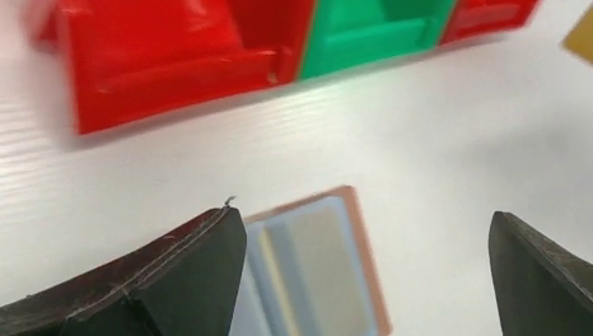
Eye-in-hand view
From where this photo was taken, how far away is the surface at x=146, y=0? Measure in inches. 12.3 inches.
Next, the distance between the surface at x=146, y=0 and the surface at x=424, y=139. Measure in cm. My estimate is 21.3 centimetres.
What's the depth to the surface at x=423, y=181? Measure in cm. Maybe 40.3 centimetres.
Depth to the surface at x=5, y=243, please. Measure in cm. It's roughly 26.8 centimetres from the lens.
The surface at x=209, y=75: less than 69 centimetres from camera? yes
